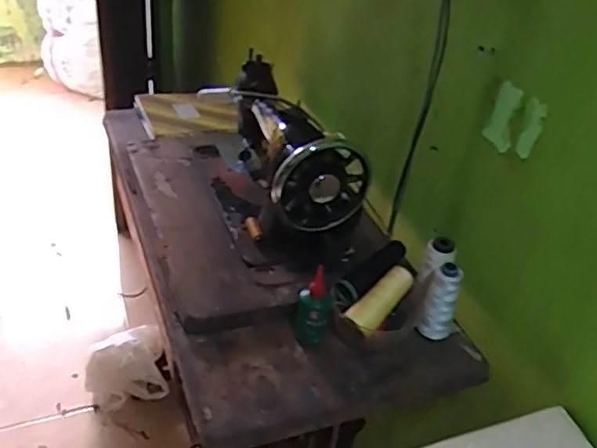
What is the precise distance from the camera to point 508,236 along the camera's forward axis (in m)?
0.85

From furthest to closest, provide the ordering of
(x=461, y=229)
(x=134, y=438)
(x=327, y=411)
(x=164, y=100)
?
(x=134, y=438), (x=164, y=100), (x=461, y=229), (x=327, y=411)

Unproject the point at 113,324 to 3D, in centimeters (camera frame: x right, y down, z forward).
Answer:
(-78.3, 42.5, 262.6)

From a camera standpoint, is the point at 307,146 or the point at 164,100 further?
the point at 164,100

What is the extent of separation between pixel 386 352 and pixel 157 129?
2.313 feet

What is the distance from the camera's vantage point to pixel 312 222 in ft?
2.83

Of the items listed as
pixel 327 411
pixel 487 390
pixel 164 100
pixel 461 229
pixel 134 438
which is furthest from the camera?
pixel 134 438

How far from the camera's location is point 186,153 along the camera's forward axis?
46.89 inches

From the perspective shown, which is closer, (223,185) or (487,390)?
(487,390)

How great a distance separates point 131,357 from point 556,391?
1.10m

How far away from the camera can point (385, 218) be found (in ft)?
3.49

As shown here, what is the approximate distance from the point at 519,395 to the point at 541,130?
33.9 centimetres

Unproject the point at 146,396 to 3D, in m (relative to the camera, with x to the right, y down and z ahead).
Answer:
(-0.387, 0.442, 1.588)

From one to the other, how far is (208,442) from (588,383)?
45.1cm

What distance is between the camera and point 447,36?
34.36 inches

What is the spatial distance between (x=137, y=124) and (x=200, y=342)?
2.043ft

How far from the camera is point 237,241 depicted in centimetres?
97.3

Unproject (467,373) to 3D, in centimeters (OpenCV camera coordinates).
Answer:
(22.8, 20.2, 83.8)

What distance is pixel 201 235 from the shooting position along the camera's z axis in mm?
952

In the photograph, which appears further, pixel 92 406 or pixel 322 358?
pixel 92 406

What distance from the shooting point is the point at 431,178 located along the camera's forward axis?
975 millimetres

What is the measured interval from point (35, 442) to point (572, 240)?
1.36 m

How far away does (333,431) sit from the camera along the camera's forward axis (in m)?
1.12
